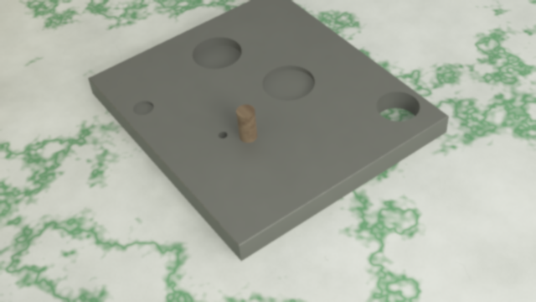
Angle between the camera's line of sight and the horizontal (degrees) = 46
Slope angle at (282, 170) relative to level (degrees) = 0
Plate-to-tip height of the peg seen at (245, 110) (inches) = 1
